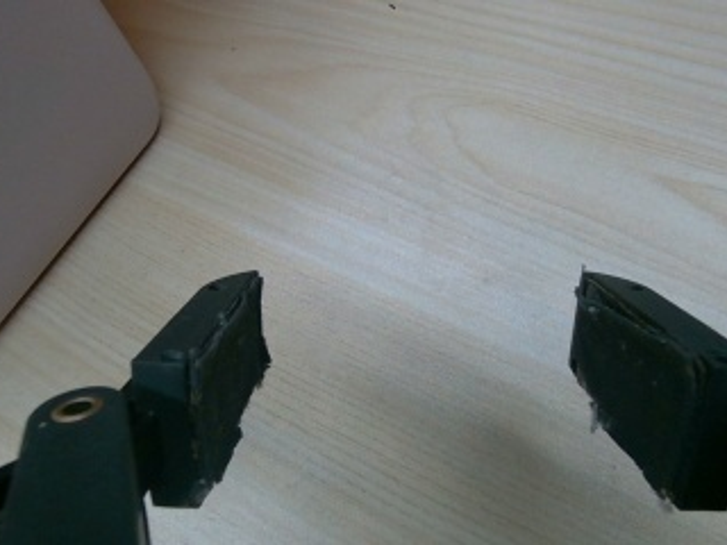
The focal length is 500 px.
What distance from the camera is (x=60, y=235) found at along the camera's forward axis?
15.9cm

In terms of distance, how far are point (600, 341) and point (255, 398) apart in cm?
9.1

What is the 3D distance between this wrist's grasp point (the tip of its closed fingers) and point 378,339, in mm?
31

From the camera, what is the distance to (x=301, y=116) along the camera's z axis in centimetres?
17.6

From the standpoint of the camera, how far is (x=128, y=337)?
150mm

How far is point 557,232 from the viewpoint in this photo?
5.73 inches

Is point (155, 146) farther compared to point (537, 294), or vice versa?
point (155, 146)

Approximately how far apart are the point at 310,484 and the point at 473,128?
0.121 meters

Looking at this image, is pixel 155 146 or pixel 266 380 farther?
pixel 155 146

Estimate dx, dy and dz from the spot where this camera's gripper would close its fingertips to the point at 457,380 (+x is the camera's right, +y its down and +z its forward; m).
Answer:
(0.014, 0.023, 0.020)

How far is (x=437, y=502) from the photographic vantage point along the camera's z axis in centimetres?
12.1

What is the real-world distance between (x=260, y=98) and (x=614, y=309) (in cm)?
14.5

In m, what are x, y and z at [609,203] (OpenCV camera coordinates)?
(0.074, -0.021, 0.147)

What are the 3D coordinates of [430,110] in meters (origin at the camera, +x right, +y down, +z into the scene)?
(0.023, -0.056, 0.170)

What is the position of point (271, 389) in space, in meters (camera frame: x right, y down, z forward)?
(-0.026, 0.033, 0.138)

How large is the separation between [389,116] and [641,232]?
8.9 centimetres

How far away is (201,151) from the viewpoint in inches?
6.93

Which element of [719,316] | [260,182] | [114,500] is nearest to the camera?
[114,500]

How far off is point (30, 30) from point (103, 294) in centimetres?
7.5

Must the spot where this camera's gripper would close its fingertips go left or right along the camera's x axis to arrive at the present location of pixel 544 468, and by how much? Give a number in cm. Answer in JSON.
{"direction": "right", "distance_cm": 3.4}

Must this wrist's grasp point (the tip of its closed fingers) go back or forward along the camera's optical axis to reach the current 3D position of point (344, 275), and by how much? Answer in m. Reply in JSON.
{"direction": "forward", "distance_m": 0.037}

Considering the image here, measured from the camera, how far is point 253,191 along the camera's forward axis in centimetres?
16.6

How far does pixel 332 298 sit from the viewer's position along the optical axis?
147 mm

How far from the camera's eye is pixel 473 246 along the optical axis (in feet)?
0.483

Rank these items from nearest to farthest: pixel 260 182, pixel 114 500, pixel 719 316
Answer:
pixel 114 500
pixel 719 316
pixel 260 182

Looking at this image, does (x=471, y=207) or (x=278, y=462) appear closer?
(x=278, y=462)

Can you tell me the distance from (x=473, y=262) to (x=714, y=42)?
11.8 centimetres
